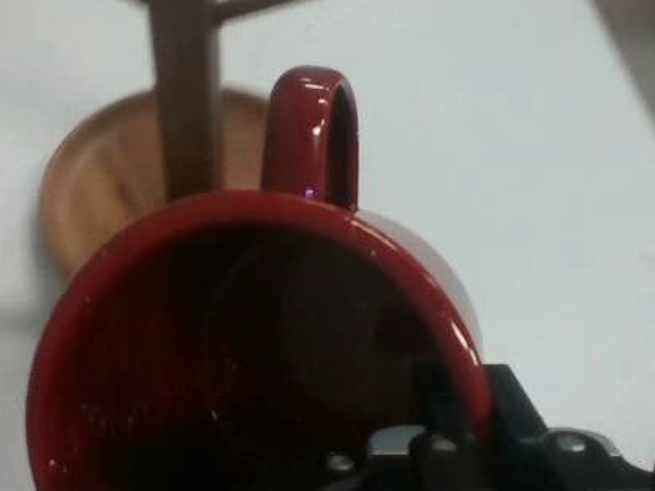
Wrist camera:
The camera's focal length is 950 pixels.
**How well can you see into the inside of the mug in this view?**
Not very well, because the inside is dark and in deep shadow.

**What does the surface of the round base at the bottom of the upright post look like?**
It is brown with a wood-like look and blurry darker patches.

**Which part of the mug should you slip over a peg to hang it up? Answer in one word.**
Handle

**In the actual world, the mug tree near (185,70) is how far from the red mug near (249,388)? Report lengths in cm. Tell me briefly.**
Roughly 16.2 centimetres in a straight line.

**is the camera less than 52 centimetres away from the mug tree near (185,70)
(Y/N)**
Y

